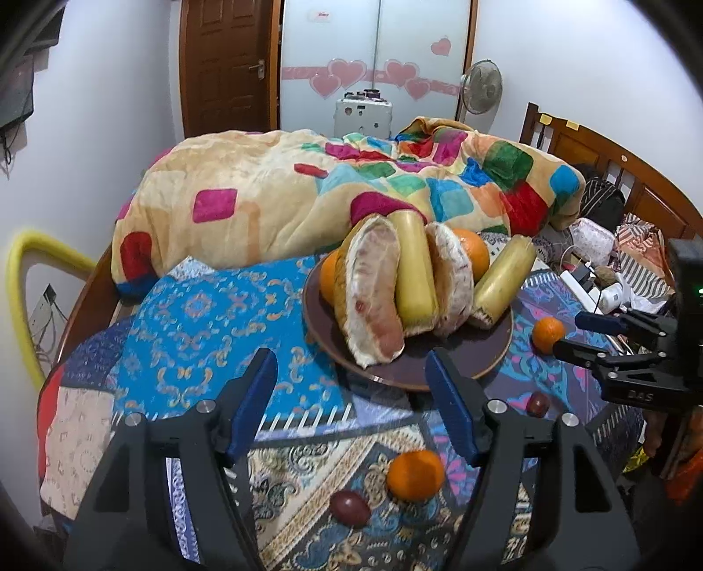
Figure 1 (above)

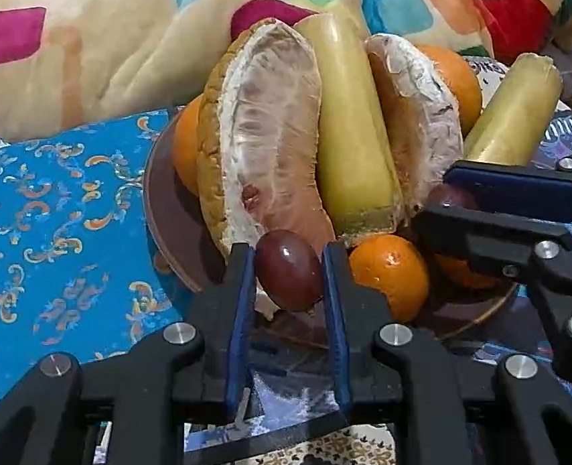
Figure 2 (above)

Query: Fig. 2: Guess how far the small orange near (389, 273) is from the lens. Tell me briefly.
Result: It's roughly 137 mm from the lens.
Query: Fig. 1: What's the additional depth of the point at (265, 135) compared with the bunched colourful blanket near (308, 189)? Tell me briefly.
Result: 289 mm.
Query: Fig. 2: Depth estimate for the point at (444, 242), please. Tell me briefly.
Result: Estimated at 129 mm.
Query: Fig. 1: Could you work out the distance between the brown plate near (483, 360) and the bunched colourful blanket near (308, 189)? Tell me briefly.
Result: Looks like 453 mm.
